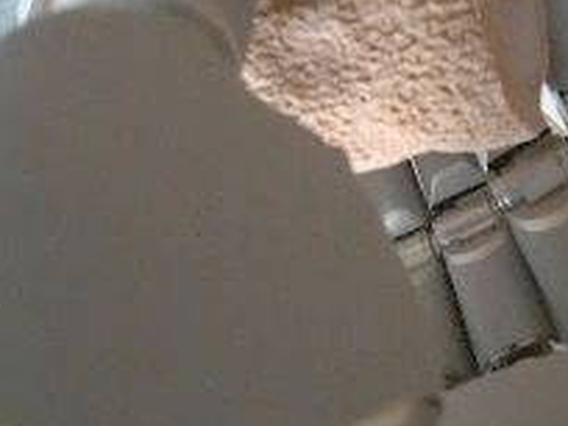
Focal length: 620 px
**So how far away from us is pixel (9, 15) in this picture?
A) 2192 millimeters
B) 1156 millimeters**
B) 1156 millimeters

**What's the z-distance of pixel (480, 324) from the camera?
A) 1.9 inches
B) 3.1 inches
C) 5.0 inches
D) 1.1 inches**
C) 5.0 inches

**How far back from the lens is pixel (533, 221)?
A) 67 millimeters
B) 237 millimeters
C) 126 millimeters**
C) 126 millimeters

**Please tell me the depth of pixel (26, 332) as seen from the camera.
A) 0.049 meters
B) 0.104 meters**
A) 0.049 meters

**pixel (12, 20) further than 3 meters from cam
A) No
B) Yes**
A) No

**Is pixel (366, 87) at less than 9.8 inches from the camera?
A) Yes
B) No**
A) Yes

